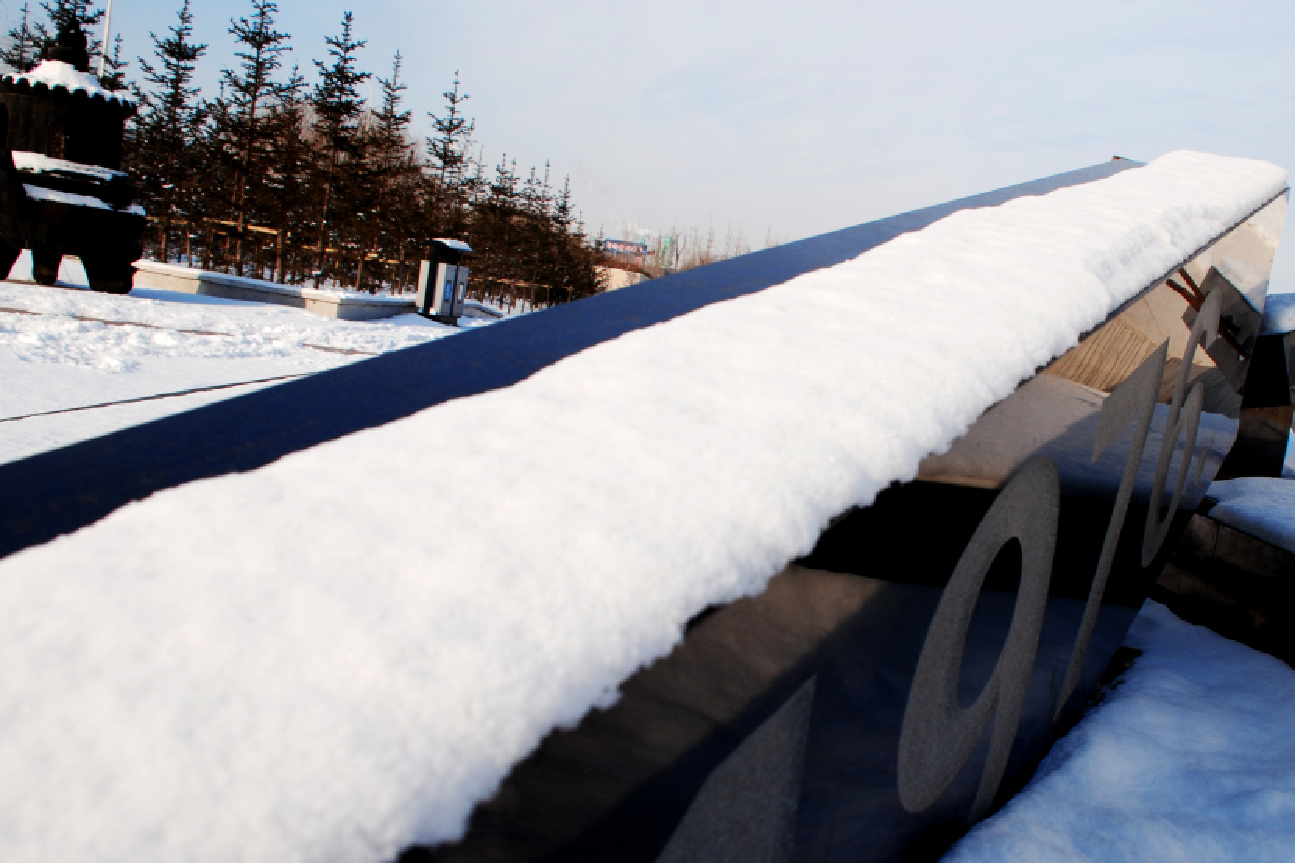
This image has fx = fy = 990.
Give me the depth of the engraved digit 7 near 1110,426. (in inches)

The engraved digit 7 near 1110,426 sits about 43.7 inches away.

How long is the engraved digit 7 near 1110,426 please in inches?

18.5 inches end to end.

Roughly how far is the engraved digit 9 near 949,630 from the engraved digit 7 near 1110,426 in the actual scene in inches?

Roughly 15.5 inches.

